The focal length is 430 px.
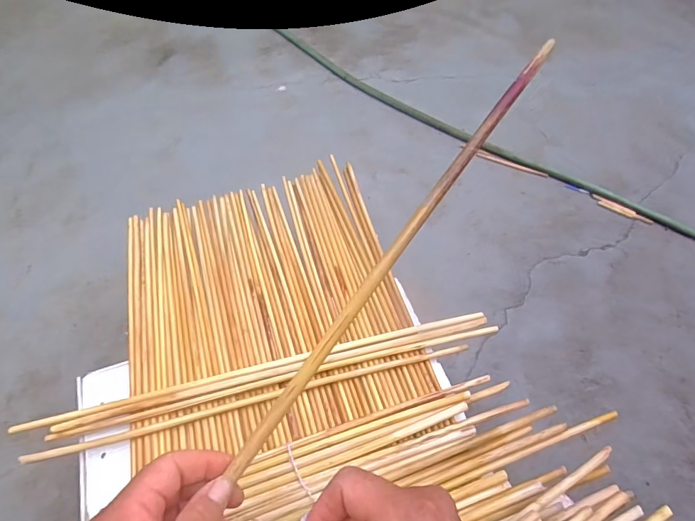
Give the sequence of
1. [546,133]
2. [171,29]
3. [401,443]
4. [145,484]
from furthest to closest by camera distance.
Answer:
[171,29]
[546,133]
[401,443]
[145,484]

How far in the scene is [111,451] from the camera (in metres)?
0.521

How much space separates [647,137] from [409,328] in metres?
1.106

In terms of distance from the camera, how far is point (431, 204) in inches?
10.87

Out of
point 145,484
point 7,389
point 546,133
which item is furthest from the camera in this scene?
point 546,133

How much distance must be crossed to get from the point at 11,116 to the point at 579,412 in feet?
5.236

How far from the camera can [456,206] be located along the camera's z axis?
1.021 metres

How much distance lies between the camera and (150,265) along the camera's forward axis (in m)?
0.649

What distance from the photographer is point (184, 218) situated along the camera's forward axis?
0.701 m

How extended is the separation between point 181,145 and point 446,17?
3.676ft

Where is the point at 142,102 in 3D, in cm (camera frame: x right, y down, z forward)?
(-58.2, -45.4, 128.6)

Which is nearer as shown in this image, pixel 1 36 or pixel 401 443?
pixel 401 443

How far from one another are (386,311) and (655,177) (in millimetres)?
1000

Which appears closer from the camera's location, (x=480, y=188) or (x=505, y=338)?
(x=505, y=338)

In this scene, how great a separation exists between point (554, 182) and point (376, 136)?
1.647 ft

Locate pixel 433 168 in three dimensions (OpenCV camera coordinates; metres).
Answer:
(0.232, -0.245, 1.116)

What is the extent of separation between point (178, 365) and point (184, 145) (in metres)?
0.776

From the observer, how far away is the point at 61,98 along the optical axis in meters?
1.308

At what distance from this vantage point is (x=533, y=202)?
104.0cm

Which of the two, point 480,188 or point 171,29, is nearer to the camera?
point 480,188

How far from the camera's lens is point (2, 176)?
115.0cm

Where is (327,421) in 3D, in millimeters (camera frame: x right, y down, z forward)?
(-22, 197, 524)

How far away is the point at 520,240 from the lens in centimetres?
98.6
